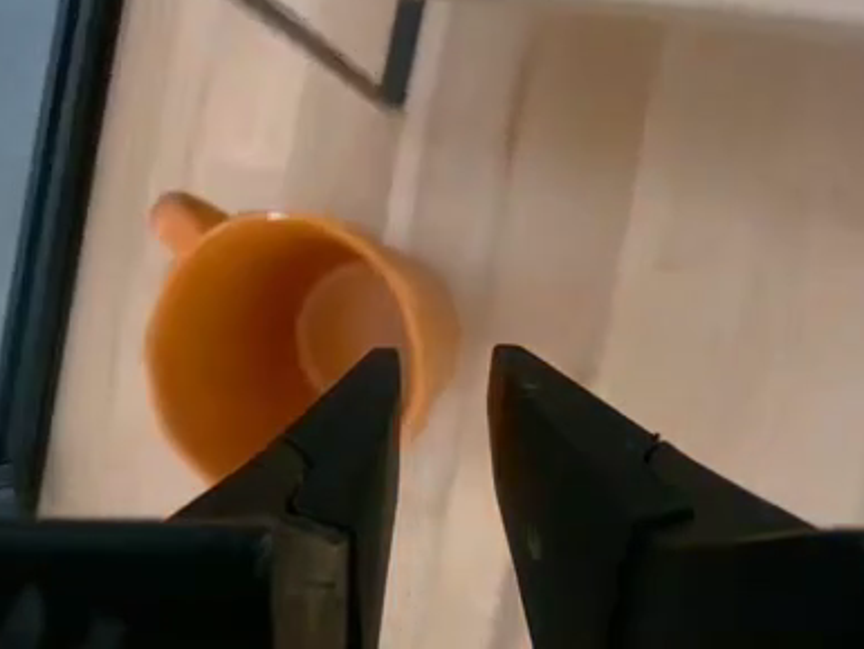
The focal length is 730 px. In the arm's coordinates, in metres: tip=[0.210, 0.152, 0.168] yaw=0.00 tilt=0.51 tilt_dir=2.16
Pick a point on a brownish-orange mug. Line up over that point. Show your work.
Brownish-orange mug: at (288, 293)
Going straight down, the gripper lands at: (549, 332)
Offset right in the image ≈ -0.097 m
Offset up in the image ≈ 0.016 m
Image right, in the arm's axes = (cos(yaw), sin(yaw)) = (cos(0.00), sin(0.00)) = (1.000, 0.000)
Image up, in the arm's axes = (-sin(yaw), cos(yaw)) = (0.000, 1.000)
Move = offset right × image right + offset up × image up = -0.097 × (1.000, 0.000) + 0.016 × (0.000, 1.000) = (-0.097, 0.016) m
New position = tip + move = (0.210, 0.152) + (-0.097, 0.016) = (0.113, 0.168) m
Distance to move = √((-0.097)² + 0.016²) = 0.098 m
Already lined up (within 0.02 m)? 0.098 ≥ 0.02, so no
